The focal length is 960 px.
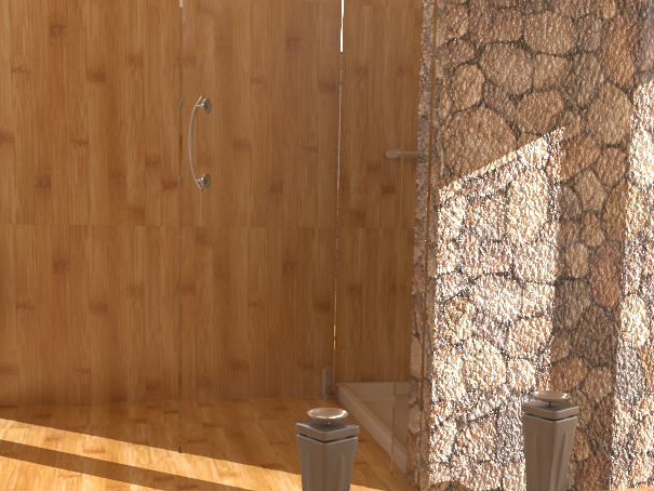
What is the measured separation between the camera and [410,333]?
2.58 m

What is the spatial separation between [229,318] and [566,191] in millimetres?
1135

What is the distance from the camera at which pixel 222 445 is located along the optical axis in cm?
303

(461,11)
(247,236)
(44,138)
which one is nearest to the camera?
(461,11)

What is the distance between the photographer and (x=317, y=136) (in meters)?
3.48

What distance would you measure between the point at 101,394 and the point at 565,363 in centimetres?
180

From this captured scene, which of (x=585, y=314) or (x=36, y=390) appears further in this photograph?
(x=36, y=390)

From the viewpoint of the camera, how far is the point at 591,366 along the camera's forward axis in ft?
8.49

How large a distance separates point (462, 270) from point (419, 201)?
212 mm

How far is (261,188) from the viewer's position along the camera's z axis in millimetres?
3167

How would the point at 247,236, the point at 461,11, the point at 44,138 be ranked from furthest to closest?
the point at 44,138
the point at 247,236
the point at 461,11

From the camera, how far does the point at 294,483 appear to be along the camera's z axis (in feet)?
8.74

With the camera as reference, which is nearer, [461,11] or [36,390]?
[461,11]

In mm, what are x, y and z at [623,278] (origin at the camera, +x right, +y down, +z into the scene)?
(804, 90, 2585)

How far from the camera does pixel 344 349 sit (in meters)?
3.74

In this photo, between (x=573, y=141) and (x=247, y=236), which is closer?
(x=573, y=141)

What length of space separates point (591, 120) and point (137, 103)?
1.70 m

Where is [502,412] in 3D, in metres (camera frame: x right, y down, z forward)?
(0.47, 0.45, 2.54)

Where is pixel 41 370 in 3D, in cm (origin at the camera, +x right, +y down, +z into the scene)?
(-104, 46, 351)

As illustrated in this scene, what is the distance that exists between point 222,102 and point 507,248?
3.30 feet

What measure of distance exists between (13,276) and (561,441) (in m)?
2.35

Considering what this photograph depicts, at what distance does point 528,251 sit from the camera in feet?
8.27

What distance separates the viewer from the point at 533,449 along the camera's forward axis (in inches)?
68.4
